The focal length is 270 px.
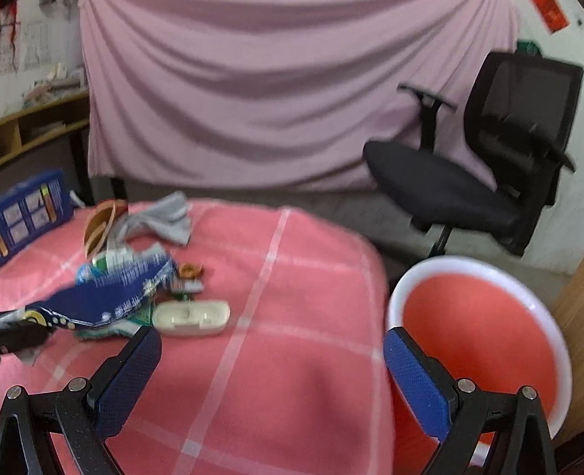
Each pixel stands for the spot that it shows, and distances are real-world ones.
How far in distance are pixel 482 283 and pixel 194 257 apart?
38.2 centimetres

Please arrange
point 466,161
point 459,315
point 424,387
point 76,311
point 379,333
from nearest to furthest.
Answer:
point 424,387 → point 76,311 → point 379,333 → point 459,315 → point 466,161

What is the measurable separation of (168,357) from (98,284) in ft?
0.248

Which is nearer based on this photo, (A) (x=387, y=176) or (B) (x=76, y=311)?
(B) (x=76, y=311)

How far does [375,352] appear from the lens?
18.2 centimetres

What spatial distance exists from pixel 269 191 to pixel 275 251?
90.7 centimetres

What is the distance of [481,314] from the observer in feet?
1.002

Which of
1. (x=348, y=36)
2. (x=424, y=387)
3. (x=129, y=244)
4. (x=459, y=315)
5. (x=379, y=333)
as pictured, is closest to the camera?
(x=424, y=387)

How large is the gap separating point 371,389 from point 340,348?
0.126 feet

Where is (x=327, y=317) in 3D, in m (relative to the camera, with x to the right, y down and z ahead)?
(0.029, 0.063, 0.204)

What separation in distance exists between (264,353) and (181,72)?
1054mm

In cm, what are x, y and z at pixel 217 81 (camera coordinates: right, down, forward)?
(-26.5, -59.4, 84.3)

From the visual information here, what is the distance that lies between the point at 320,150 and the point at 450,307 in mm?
783

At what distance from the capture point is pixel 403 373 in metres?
0.086

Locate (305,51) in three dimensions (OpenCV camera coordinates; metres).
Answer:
(0.065, -0.671, 0.779)

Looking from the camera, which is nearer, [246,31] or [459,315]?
[459,315]

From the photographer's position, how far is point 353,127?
914 millimetres

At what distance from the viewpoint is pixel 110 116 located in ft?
2.822

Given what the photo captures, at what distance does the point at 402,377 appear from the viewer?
0.086 m

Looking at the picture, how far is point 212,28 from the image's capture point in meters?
0.746

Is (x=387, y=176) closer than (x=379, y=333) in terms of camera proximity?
No

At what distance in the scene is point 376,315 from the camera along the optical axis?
0.220 m

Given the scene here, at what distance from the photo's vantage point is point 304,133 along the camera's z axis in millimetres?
937
